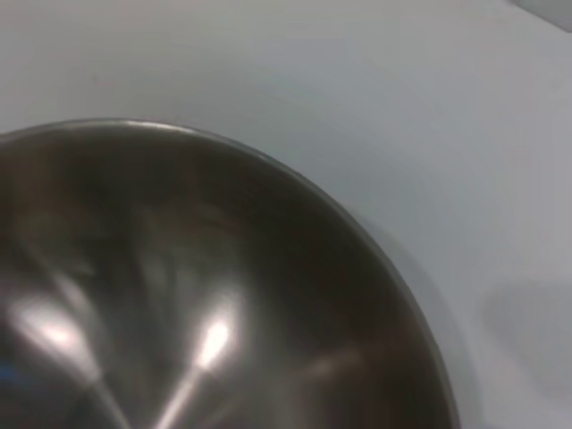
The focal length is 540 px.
distance camera point (x=425, y=38)
(in cm)
Approximately 32.1 cm.
distance camera point (x=471, y=189)
(in cm)
Close to 28.1 cm.
Identify the one closer to the camera: point (x=299, y=155) or point (x=519, y=21).
That's point (x=299, y=155).
Give me the range from the camera to point (x=420, y=28). (in cm)
I'd estimate 32.4 cm.
Give me the depth of point (x=142, y=18). (in cm)
31.3 cm.
So is point (x=205, y=110) further from the camera than 20 cm, would you say?
Yep.
